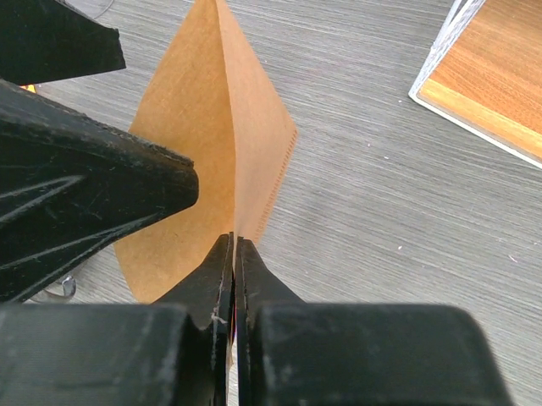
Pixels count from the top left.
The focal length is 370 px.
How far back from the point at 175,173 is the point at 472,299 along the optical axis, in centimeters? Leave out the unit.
24.1
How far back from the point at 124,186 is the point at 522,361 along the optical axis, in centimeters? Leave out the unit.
23.4
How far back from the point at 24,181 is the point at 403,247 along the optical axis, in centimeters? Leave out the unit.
28.4
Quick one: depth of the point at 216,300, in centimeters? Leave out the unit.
8.2
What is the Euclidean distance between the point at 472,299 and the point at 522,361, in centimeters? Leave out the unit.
6.1
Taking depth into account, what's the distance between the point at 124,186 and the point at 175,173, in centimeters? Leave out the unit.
1.5
